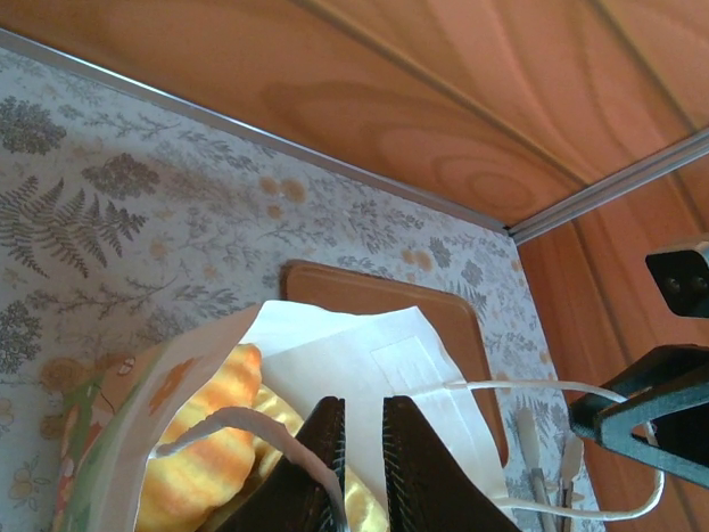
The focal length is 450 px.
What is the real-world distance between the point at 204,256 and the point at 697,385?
0.433 meters

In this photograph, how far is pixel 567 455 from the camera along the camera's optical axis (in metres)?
0.788

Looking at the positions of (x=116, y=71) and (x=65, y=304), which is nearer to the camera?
(x=65, y=304)

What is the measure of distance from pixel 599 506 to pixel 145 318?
2.872 ft

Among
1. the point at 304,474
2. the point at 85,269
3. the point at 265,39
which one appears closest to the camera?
the point at 304,474

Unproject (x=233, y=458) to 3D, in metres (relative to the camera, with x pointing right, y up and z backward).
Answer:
(-0.066, -0.105, -0.243)

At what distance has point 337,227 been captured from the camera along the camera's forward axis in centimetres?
64.5

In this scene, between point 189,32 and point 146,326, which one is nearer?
point 146,326

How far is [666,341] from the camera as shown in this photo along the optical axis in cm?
80.4

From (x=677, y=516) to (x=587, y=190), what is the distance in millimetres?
620

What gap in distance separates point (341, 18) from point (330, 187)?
0.233 m

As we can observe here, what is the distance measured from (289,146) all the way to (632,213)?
0.700m

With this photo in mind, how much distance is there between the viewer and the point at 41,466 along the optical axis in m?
0.327

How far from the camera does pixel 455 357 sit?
2.275 ft

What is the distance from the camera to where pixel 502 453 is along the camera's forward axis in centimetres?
66.6

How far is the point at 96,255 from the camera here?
1.350 ft

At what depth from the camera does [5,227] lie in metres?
0.373

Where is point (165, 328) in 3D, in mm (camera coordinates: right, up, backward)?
(-181, -60, -427)

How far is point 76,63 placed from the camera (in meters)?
0.482

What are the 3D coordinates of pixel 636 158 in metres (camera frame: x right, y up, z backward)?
(0.556, 0.211, -0.861)

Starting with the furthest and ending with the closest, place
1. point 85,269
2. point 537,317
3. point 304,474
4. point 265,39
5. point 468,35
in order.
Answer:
point 537,317 → point 468,35 → point 265,39 → point 85,269 → point 304,474

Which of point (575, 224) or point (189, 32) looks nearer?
point (189, 32)

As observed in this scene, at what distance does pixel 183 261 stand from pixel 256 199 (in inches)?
5.44
